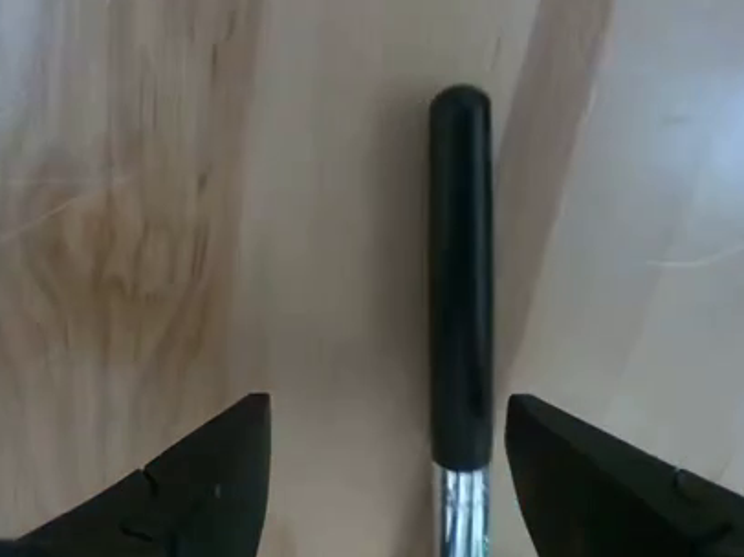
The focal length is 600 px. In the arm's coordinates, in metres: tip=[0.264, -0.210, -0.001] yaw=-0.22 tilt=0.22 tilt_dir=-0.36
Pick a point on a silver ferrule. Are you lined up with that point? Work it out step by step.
Silver ferrule: at (459, 486)
Going straight down, the gripper lands at: (374, 389)
Error right in the image ≈ 0.017 m
Error up in the image ≈ -0.021 m
Image right, in the arm's axes = (cos(yaw), sin(yaw)) = (cos(-0.22), sin(-0.22)) = (0.976, -0.218)
Image up, in the arm's axes = (-sin(yaw), cos(yaw)) = (0.218, 0.976)
Move = error right × image right + error up × image up = 0.017 × (0.976, -0.218) + (-0.021) × (0.218, 0.976) = (0.012, -0.024) m
Goal = tip + move = (0.264, -0.210) + (0.012, -0.024) = (0.276, -0.234) m
Distance to move = √(0.012² + (-0.024)²) = 0.027 m
Lined up (within 0.02 m)? 0.027 ≥ 0.02, so no
